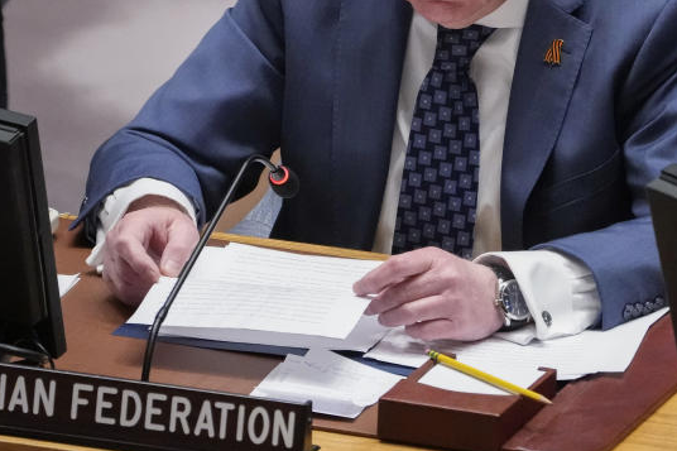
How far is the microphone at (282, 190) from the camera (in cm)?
875.3
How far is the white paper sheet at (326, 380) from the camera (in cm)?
863.8
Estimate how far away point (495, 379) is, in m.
8.59
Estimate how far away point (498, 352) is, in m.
8.69
